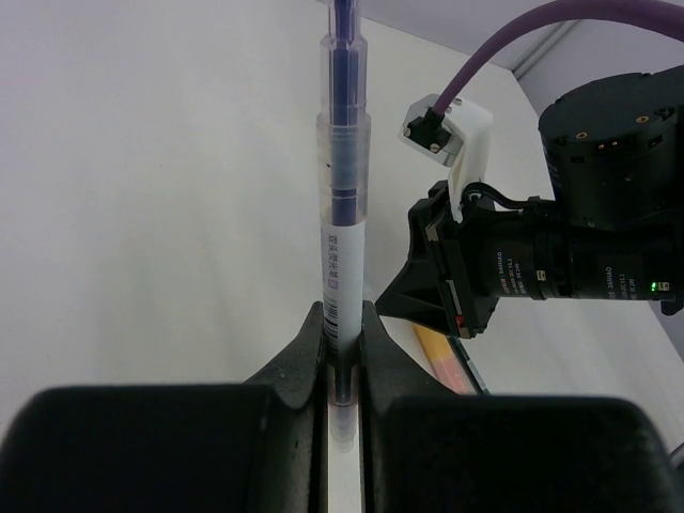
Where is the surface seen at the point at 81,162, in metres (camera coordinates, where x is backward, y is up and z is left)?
(-0.304, 0.070, 0.195)

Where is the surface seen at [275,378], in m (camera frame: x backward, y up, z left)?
(-0.083, -0.024, 0.014)

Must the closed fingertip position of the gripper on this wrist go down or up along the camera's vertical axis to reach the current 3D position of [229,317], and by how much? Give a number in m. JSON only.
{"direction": "down", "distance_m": 0.025}

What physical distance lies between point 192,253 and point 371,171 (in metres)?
0.230

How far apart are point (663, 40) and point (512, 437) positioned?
36.62 inches

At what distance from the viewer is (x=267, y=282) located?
0.337m

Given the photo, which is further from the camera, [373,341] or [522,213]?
[522,213]

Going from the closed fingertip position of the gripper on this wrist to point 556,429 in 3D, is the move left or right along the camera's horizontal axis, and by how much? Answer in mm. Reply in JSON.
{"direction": "right", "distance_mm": 18}

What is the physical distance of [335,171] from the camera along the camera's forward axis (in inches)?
3.36

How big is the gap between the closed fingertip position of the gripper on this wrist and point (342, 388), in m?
0.036

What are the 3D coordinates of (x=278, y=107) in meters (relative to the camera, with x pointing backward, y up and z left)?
(-0.440, 0.159, 0.073)

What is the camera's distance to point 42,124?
302 mm

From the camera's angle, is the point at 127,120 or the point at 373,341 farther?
the point at 127,120

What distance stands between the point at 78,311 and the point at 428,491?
283mm

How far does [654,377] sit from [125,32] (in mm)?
762

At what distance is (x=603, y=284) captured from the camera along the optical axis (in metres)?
0.226

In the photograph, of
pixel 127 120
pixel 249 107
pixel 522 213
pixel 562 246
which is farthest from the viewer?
pixel 249 107

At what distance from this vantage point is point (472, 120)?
0.794 feet

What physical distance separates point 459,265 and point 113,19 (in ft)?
1.252

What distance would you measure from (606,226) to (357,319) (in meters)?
0.157

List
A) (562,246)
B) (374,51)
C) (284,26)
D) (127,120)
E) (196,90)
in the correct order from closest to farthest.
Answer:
(562,246) < (127,120) < (196,90) < (284,26) < (374,51)

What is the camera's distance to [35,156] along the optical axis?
29.0 centimetres

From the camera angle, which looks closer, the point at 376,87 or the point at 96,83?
the point at 96,83

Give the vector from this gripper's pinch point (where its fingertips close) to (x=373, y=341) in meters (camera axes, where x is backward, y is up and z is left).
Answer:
(0.044, -0.002, -0.008)

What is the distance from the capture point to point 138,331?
27.2 centimetres

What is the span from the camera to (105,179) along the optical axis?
0.308 meters

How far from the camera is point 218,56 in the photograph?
43.0 cm
